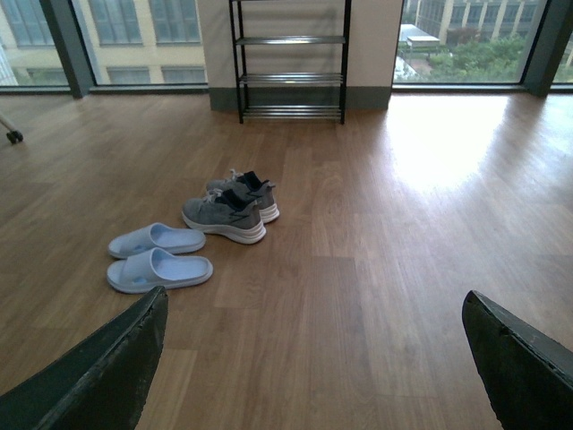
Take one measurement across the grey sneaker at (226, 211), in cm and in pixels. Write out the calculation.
True size ≈ 11.9 cm
Edge pixels: (220, 234), (232, 191)
Size in the image = √((232 - 220)² + (234 - 191)²) = 45 px
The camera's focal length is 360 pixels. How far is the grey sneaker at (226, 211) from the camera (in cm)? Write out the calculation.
Distance from the camera = focal length · true size / size in the image = 360 · 11.9 / 45 = 95.2 cm
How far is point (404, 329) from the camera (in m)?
0.70
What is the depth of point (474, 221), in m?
1.01
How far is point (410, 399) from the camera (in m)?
0.58
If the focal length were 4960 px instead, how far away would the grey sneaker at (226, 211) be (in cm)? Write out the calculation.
Distance from the camera = focal length · true size / size in the image = 4960 · 11.9 / 45 = 1311.6 cm
